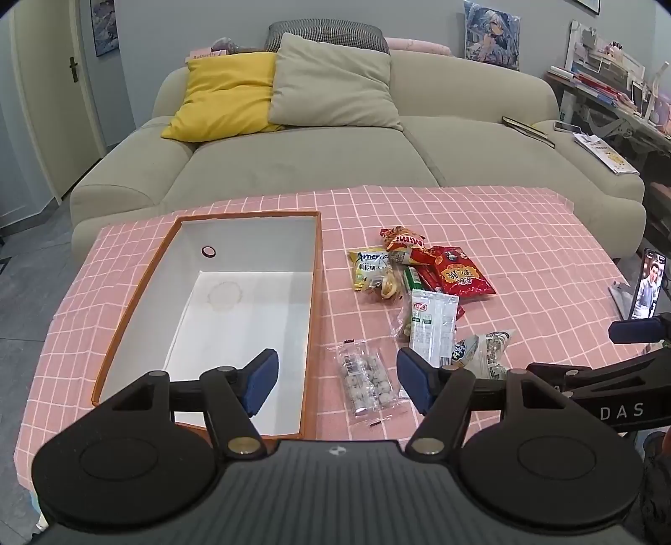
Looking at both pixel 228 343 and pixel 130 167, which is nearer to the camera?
pixel 228 343

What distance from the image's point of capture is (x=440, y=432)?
0.063 m

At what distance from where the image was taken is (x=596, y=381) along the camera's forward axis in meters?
0.099

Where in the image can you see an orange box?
(313,319)

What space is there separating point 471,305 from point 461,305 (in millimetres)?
17

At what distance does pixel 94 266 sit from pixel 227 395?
628mm

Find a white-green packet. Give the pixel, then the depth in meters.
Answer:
(432, 325), 0.370 meters

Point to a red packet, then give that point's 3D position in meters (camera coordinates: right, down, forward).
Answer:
(461, 273), at (0.191, -0.011, 0.452)

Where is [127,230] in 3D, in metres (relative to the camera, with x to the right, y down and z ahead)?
(-0.471, -0.112, 0.584)

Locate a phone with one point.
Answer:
[648, 285]

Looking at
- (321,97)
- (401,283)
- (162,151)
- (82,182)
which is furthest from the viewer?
(321,97)

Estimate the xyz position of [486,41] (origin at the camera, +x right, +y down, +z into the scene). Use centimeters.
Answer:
(70.1, -111.9, 101.4)

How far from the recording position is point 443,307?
0.380 meters

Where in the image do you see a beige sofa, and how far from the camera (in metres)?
(319, 155), 0.782 metres

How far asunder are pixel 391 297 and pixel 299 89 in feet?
2.592

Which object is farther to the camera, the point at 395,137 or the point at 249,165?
the point at 395,137

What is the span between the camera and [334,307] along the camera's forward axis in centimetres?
44.0

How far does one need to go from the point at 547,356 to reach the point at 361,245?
1.155ft

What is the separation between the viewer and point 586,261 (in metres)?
0.511

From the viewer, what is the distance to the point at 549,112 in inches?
45.43

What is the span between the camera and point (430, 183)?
0.740 meters

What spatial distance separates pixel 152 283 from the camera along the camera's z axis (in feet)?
1.122

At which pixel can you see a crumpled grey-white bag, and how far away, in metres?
(487, 350), 0.313 metres
